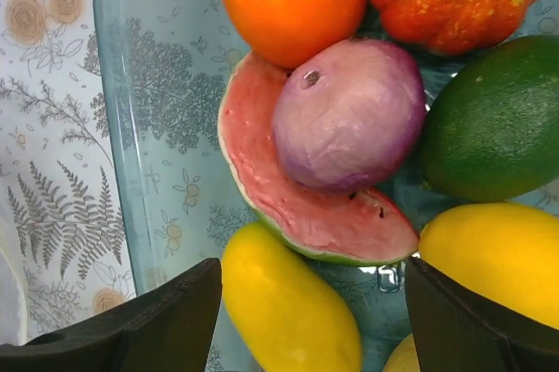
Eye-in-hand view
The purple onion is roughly 67 mm across.
